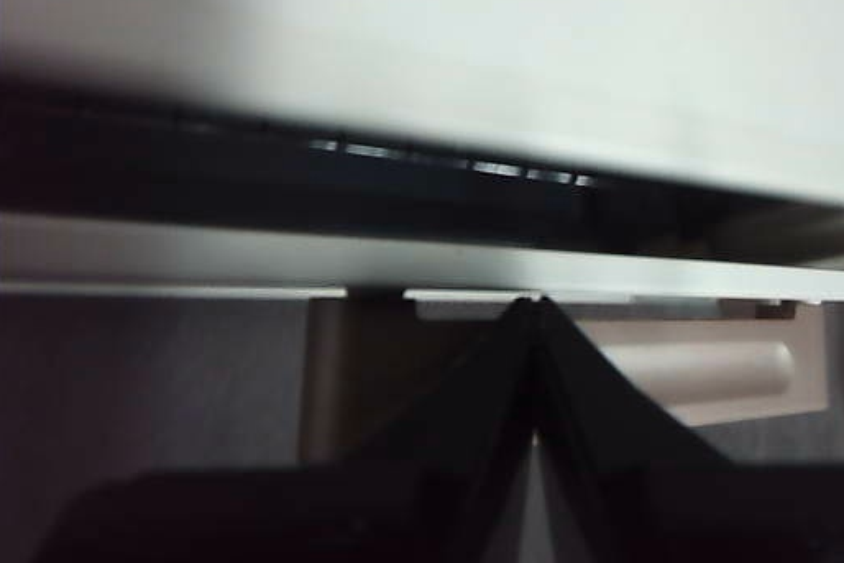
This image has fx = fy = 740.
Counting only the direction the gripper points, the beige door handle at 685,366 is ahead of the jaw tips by 1.6 in.
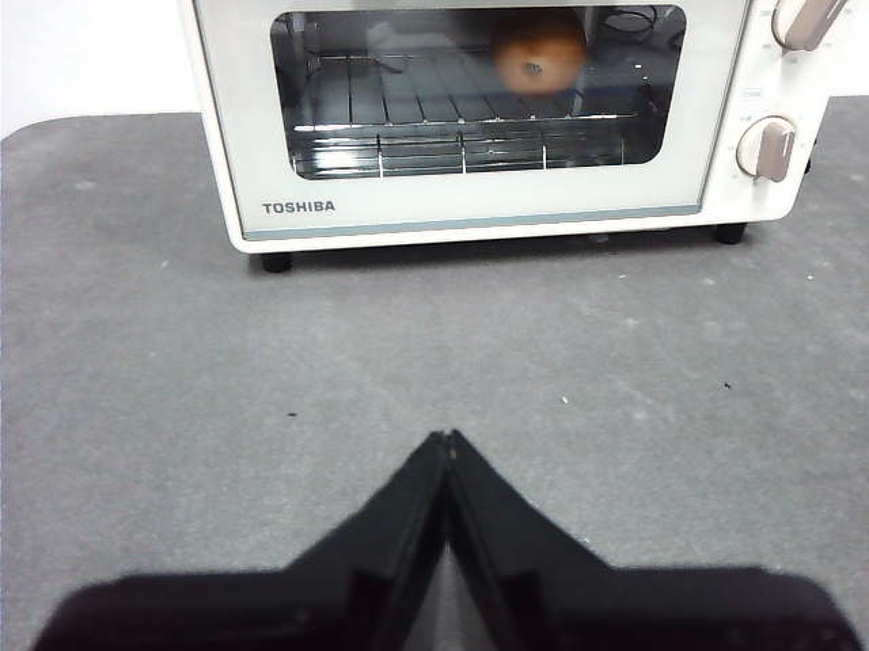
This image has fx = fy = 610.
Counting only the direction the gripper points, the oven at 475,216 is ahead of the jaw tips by 11.1 in.
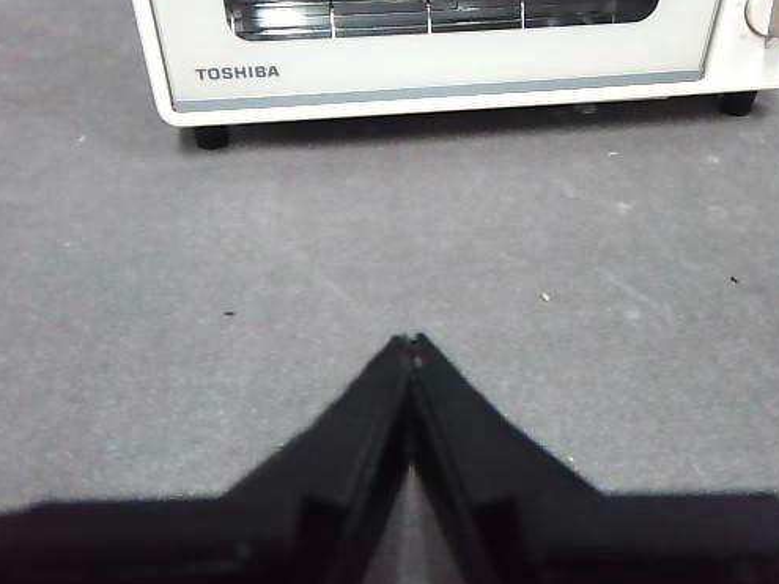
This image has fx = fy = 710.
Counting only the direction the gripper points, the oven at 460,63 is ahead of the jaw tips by 11.1 in.
